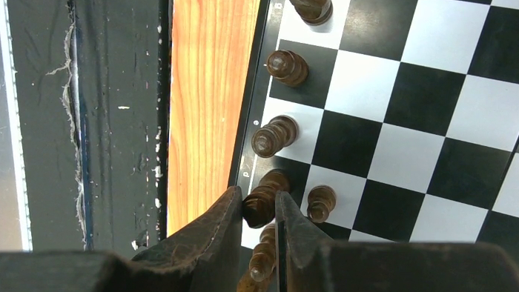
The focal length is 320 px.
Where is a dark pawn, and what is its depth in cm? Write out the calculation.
Pixel: (321, 201)
Endpoints: (308, 204), (335, 204)
Size in pixels = 335 - 308 = 27 px
Physical size ~ 1.6 cm
Distance = focal length * physical size / size in pixels = 320 * 1.6 / 27 = 19.0 cm
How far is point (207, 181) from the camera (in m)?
0.217
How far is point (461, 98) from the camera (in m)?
0.156
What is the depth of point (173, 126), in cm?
21.4
